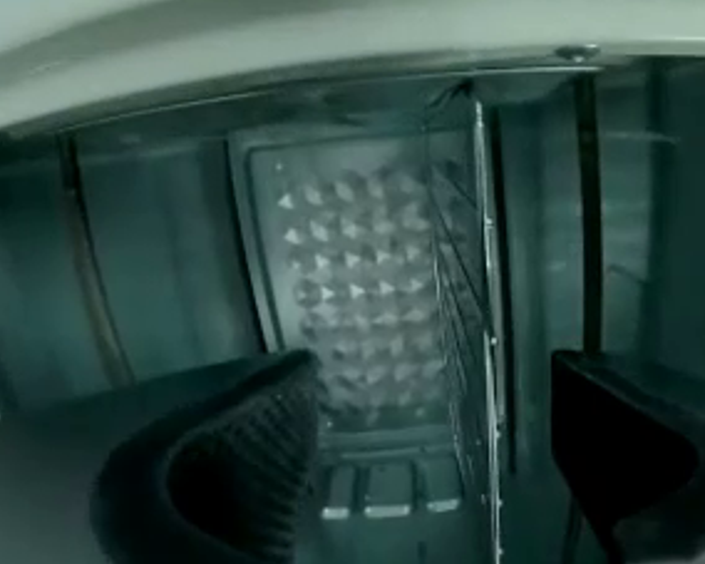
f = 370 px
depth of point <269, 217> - 31.7 centimeters
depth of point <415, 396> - 36.9 centimeters
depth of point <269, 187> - 30.7 centimeters
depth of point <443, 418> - 37.2 centimeters
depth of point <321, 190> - 30.3 centimeters
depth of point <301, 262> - 32.9 centimeters
